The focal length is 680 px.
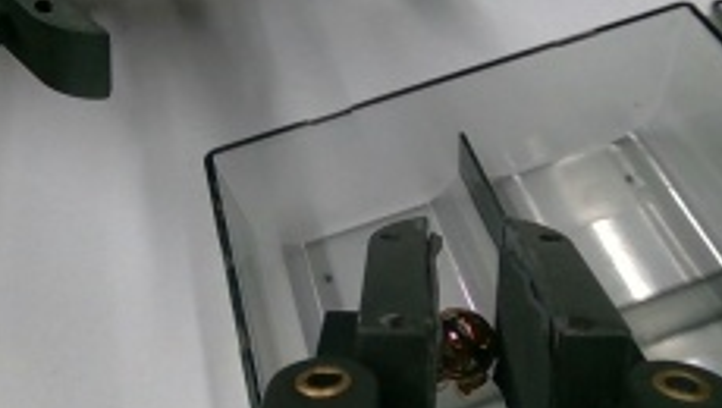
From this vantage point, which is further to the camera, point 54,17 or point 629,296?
point 629,296

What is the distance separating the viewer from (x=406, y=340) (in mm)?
72

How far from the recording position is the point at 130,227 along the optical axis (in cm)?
21.2

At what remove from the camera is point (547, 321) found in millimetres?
74

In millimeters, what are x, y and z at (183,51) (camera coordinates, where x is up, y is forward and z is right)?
(57, 259, -66)

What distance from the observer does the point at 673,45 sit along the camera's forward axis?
16.8 cm

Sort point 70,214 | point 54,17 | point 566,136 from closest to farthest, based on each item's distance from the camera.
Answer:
1. point 54,17
2. point 566,136
3. point 70,214

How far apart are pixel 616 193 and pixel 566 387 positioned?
129mm

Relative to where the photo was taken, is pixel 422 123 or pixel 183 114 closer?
pixel 422 123

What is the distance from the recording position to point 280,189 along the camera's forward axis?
0.17 metres

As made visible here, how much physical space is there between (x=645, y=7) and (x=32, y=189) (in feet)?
0.70

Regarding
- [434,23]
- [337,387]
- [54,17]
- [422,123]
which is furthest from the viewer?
[434,23]

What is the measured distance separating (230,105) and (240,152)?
0.08 metres

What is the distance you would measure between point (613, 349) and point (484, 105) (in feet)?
0.35

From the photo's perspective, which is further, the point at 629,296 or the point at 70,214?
the point at 70,214

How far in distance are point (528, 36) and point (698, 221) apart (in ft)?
0.29

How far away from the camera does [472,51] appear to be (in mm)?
232

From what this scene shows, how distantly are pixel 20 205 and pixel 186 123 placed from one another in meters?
0.06

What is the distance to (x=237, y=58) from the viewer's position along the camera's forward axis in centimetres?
25.1

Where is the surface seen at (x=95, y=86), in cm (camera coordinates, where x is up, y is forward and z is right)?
(2.3, 13.9, -5.3)

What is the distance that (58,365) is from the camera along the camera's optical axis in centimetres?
18.8

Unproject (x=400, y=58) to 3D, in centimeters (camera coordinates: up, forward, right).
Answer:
(5.0, 23.6, 1.4)

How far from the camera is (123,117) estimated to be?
9.55 inches
